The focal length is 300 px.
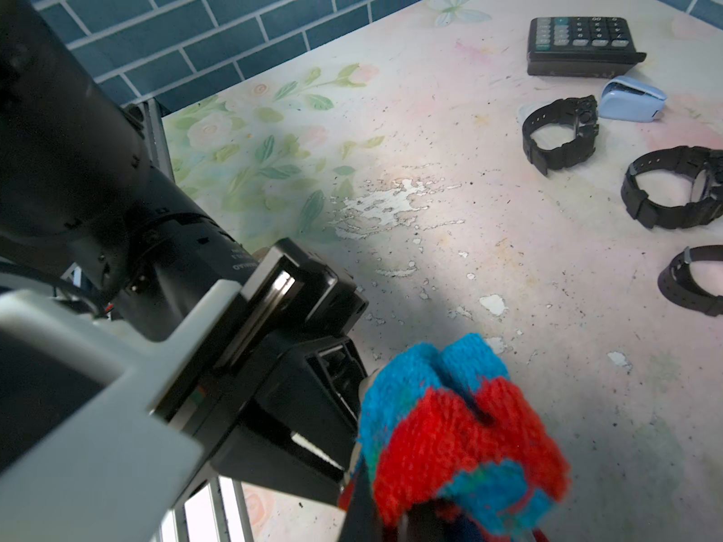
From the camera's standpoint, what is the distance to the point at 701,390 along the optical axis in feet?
0.679

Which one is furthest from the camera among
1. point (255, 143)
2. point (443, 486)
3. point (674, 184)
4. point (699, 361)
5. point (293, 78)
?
point (293, 78)

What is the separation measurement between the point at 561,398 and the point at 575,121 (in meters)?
0.253

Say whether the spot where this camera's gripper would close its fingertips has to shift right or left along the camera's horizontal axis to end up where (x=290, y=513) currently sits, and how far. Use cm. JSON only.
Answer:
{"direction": "left", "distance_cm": 5.9}

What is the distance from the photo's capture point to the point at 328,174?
0.375 m

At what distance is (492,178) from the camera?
329mm

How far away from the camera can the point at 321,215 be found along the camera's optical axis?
349mm

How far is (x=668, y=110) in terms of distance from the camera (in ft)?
1.078

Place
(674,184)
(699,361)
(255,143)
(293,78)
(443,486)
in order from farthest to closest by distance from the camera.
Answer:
(293,78) > (255,143) > (674,184) > (699,361) > (443,486)

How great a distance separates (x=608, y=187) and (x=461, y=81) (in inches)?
8.94

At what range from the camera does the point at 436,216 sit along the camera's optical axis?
32.0 cm

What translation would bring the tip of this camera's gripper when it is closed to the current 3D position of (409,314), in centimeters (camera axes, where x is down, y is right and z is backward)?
(-1.6, 3.7, -18.3)

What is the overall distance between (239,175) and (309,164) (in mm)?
93

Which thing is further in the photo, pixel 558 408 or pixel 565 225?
pixel 565 225

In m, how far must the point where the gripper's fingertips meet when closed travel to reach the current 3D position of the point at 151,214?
0.137

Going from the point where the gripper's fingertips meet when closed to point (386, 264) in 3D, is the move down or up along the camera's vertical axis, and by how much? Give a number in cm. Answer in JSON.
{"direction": "up", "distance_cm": 5.9}

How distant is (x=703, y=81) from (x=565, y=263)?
11.97 inches

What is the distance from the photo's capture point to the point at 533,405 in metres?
0.224

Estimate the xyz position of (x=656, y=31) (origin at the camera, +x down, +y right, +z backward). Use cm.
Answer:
(-30.2, 39.8, -39.2)

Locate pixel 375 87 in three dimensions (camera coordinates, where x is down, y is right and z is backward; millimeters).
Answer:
(-242, 22, -438)

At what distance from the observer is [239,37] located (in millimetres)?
503

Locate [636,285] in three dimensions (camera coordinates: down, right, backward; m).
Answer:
(0.011, 0.241, -0.250)

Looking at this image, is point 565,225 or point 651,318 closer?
point 651,318

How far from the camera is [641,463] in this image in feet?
0.641

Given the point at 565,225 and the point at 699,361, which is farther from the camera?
the point at 565,225

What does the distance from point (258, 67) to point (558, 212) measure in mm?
519

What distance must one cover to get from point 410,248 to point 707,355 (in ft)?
0.822
